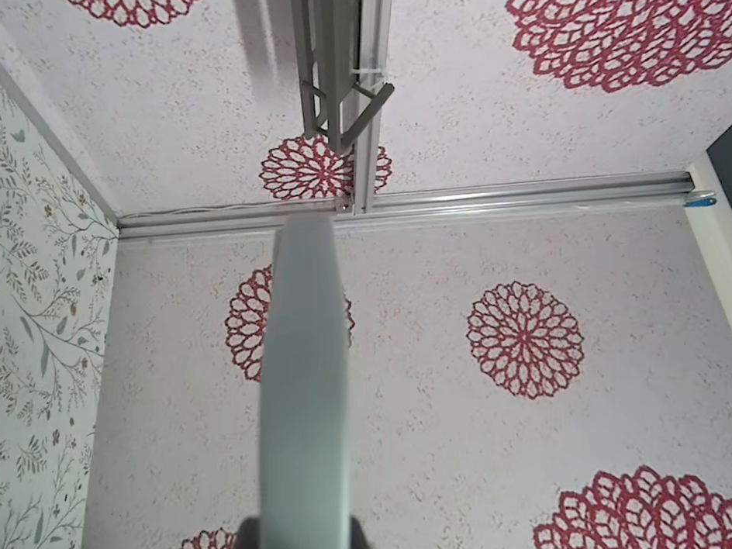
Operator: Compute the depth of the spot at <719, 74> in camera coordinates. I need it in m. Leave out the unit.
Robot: 0.709
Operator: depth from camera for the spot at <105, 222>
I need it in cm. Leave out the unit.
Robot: 74.9
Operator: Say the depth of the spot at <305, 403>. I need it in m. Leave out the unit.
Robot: 0.070
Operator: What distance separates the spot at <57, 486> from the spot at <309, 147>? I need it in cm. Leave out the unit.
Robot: 52.1
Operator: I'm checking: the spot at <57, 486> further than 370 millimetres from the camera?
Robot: yes
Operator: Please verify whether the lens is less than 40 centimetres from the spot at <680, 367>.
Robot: no
